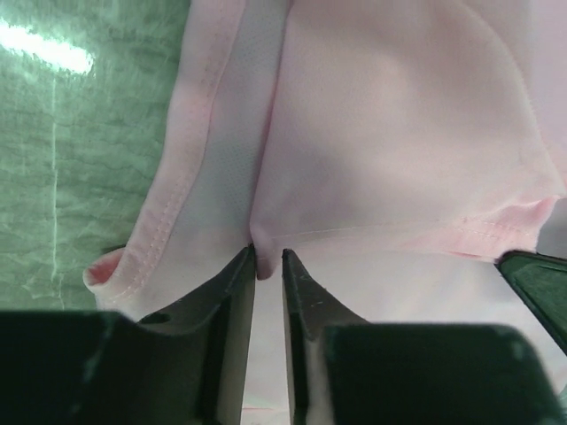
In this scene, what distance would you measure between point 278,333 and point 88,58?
6.53 inches

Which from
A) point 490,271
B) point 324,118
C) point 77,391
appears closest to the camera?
point 77,391

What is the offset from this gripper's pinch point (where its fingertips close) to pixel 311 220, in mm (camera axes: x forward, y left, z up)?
(6, -19, 15)

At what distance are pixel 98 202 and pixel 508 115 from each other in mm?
167

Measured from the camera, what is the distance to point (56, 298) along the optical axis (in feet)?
0.491

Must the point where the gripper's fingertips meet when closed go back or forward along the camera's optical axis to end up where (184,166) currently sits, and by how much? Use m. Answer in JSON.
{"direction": "back", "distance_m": 0.024}

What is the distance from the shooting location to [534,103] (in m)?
0.145

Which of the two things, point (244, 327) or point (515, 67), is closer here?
point (244, 327)

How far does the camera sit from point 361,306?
215 millimetres

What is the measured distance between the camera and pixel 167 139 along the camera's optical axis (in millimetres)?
119

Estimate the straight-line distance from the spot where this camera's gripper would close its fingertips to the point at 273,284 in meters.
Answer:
0.035

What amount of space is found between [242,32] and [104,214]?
0.083 m

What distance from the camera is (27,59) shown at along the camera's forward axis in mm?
96

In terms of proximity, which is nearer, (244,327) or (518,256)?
(244,327)

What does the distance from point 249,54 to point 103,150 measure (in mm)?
58

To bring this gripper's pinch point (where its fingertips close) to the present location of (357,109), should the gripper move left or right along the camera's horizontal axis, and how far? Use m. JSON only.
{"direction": "right", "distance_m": 0.034}

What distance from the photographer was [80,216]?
0.129 meters

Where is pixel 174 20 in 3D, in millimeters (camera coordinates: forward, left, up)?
(99, 31, 56)

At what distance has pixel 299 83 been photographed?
117 mm

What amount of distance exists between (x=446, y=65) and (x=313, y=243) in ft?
0.301

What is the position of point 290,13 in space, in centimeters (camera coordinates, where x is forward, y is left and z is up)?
(10.4, -0.2, 6.1)

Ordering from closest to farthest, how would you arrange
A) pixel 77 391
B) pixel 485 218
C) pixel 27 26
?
pixel 77 391
pixel 27 26
pixel 485 218

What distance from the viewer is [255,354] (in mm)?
213

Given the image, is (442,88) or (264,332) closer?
(442,88)

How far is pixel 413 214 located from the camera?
0.562 ft

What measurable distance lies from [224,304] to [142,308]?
0.321 ft

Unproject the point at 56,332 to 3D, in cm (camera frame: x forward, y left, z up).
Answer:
(3.3, 2.2, -1.1)
